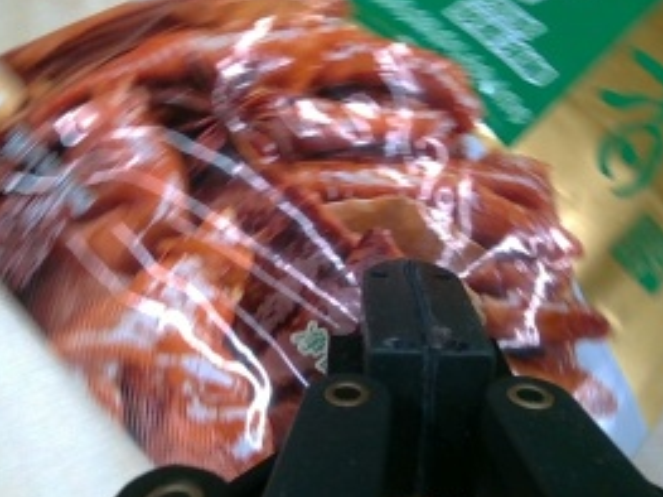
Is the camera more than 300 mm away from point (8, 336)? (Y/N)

N

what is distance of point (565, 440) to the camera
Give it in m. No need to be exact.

Approximately 0.06 m.

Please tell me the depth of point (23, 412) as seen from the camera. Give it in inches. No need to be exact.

Around 4 in.

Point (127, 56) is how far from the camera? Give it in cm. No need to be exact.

The depth is 13 cm.

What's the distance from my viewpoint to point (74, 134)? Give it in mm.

Roughly 122 mm.

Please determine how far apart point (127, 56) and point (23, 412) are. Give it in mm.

82 mm or so.

